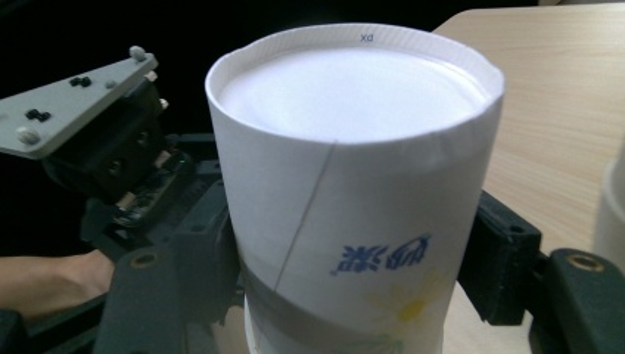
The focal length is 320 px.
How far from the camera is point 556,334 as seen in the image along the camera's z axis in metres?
0.064

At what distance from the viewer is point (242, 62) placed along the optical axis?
2.89 inches

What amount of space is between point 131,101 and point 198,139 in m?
0.038

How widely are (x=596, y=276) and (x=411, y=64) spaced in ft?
0.183

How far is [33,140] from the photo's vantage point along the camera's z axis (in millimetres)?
127

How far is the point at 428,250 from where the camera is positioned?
5.8 centimetres

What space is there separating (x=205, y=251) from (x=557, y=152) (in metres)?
0.318

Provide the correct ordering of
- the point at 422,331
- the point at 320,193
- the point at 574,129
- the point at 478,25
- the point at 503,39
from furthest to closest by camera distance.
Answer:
1. the point at 478,25
2. the point at 503,39
3. the point at 574,129
4. the point at 422,331
5. the point at 320,193

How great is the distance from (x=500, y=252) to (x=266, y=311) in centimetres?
5.3

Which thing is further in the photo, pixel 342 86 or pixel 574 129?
pixel 574 129

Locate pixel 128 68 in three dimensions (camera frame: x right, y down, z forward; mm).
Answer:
(-88, -52, 154)

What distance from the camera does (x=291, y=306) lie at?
0.216 feet

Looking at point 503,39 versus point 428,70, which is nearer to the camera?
point 428,70

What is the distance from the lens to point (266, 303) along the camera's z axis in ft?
0.232

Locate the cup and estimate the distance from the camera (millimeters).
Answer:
(354, 183), 47 millimeters

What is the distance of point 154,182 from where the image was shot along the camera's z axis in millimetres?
165

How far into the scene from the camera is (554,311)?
2.37 inches

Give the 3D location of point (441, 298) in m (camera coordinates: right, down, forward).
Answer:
(0.029, 0.027, 0.071)
